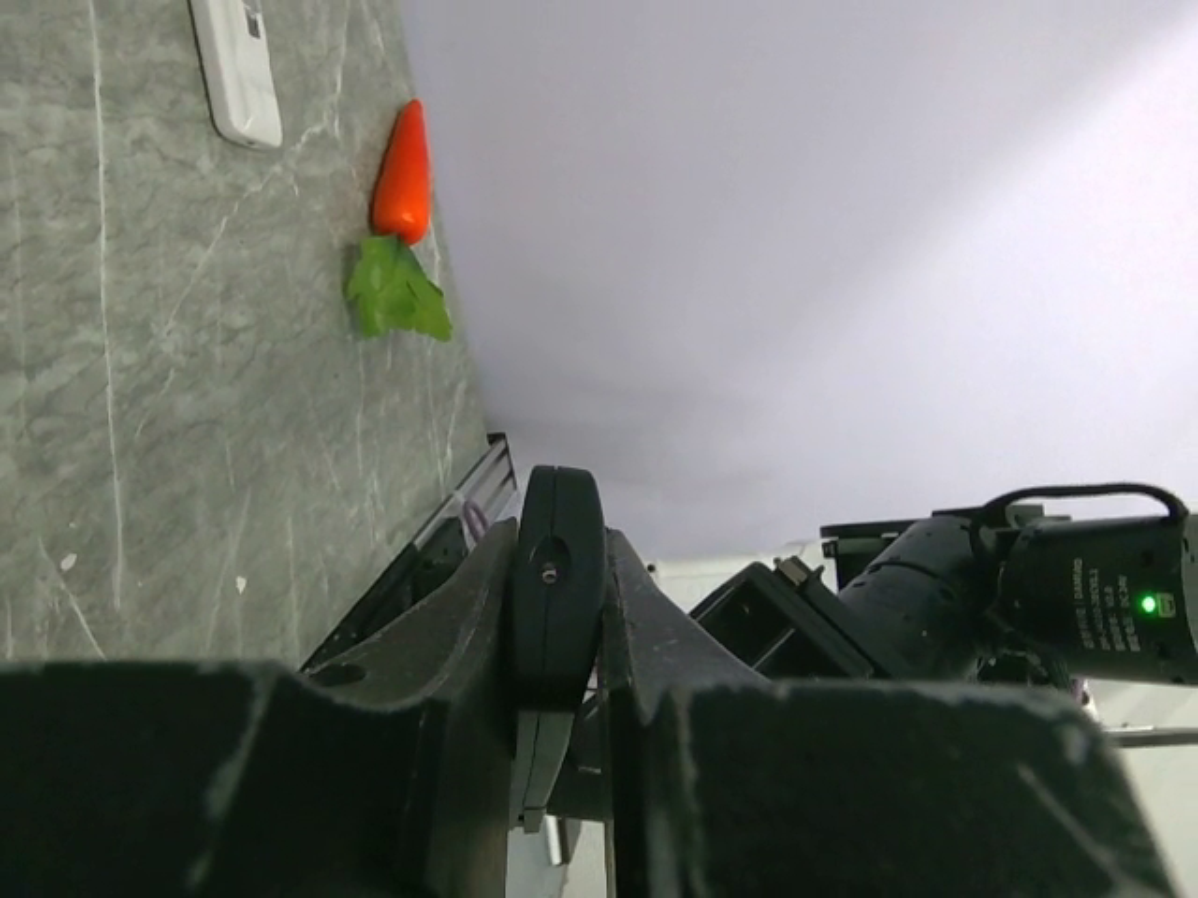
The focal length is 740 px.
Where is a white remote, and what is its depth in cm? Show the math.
Location: (231, 32)
Edge pixels: (204, 79), (269, 67)
Size in pixels = sqrt((269 - 204)^2 + (79 - 67)^2) = 66 px
Actual size: about 3.9 cm
Distance from the camera = focal length * actual size / size in pixels = 740 * 3.9 / 66 = 43.7 cm
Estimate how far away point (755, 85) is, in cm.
68.5
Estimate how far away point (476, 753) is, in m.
0.079
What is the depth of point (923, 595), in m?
0.267
